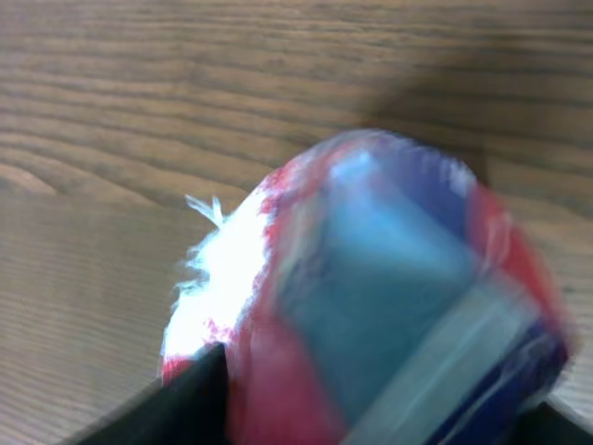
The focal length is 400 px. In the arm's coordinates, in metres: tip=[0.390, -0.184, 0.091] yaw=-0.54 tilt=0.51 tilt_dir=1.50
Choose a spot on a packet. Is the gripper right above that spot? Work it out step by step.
Packet: at (376, 297)
Where the gripper would land: (338, 365)
Error right in the image: about 0.009 m
Error up in the image: about 0.016 m
Image right, in the arm's axes = (cos(yaw), sin(yaw)) = (cos(-0.54), sin(-0.54)) = (0.858, -0.514)
Image up, in the arm's axes = (-sin(yaw), cos(yaw)) = (0.514, 0.858)
Move = error right * image right + error up * image up = 0.009 * (0.858, -0.514) + 0.016 * (0.514, 0.858) = (0.016, 0.009) m
Goal = tip + move = (0.390, -0.184) + (0.016, 0.009) = (0.406, -0.175) m
Length of the move = sqrt(0.016^2 + 0.009^2) = 0.018 m
Lined up (within 0.02 m)? 0.018 < 0.02, so yes
